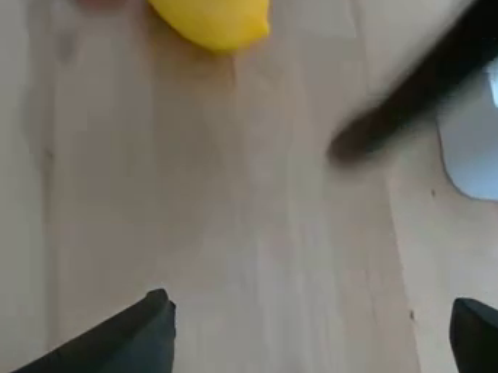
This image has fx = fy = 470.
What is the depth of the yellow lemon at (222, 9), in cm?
24.1
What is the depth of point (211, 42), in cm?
24.8
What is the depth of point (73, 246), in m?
0.205
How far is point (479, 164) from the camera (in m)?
0.293
